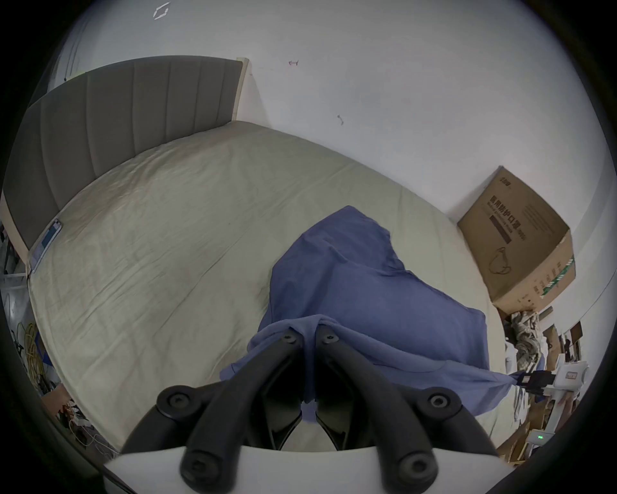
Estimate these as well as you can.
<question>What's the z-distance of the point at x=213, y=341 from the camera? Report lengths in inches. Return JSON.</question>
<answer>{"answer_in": 7.6}</answer>
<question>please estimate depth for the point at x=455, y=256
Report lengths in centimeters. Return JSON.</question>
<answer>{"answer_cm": 57.9}</answer>
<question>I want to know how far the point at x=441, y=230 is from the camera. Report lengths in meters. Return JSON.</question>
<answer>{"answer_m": 0.677}</answer>
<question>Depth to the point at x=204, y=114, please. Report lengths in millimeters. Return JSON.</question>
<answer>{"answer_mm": 588}</answer>
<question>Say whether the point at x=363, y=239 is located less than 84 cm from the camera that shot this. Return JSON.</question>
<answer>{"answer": true}</answer>
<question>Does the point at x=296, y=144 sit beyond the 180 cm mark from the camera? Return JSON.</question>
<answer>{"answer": false}</answer>
